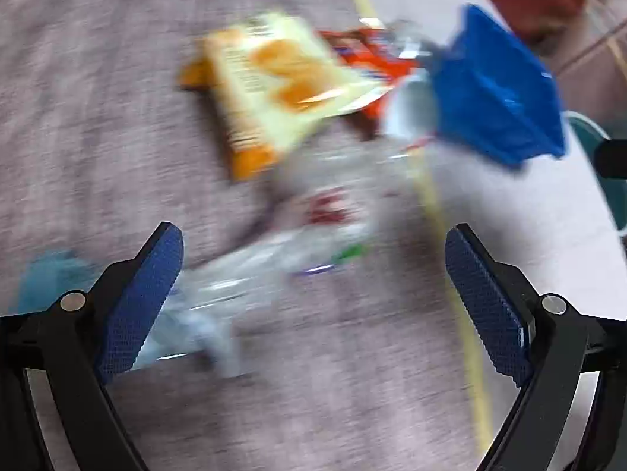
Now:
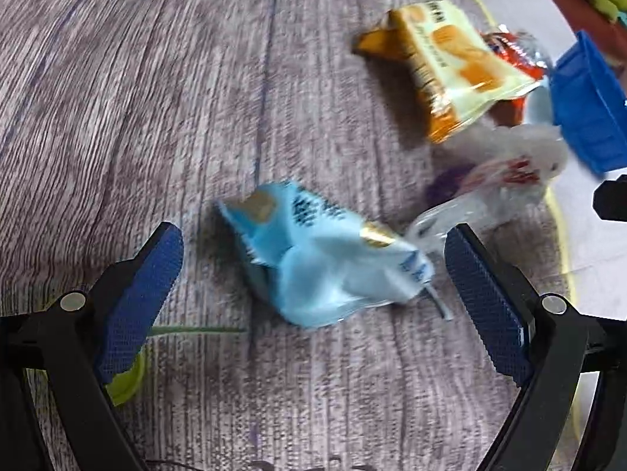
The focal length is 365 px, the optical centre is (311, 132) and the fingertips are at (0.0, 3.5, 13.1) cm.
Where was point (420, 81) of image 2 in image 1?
[220, 115]
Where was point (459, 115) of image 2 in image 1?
[276, 144]
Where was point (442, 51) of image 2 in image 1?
[262, 73]
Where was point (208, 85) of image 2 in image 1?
[43, 152]
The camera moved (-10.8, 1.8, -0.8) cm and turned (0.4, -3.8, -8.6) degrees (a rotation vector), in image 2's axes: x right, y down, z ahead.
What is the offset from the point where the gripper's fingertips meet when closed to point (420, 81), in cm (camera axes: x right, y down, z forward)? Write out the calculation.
Match in image 1: (220, 115)
Lens distortion: small
With the camera's turn undone = (220, 115) rotated by (-0.4, 3.8, 8.6) degrees = (249, 106)
Shift in x = 249 - 420 = -171 px
Pixels from centre = 249 - 311 = -62 px
Depth = (focal length * move right - pixels from centre * move ahead) / shift = (365 * (-10.8) - (-62) * (-0.8)) / (-171) = (-3942 - 49.6) / (-171) = -3991.6 / (-171) = 23.3 cm
Right of the camera: about 7.2 cm
Down from the camera: about -3.3 cm
Offset = (right, down, depth) - fingertips = (7.2, -3.3, 23.3) - (0.0, 3.5, 13.1) = (7.2, -6.8, 10.2) cm
Is that point where the fingertips would close? no
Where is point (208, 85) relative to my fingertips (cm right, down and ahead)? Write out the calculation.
Match in image 1: (43, 152)
Lens distortion: too large to triangulate
Estimated depth: about 22.5 cm
Right of the camera: about -6.5 cm
Down from the camera: about -3.0 cm
Offset = (right, down, depth) - fingertips = (-6.5, -3.0, 22.5) - (0.0, 3.5, 13.1) = (-6.5, -6.5, 9.4) cm
Is that point where the fingertips would close? no
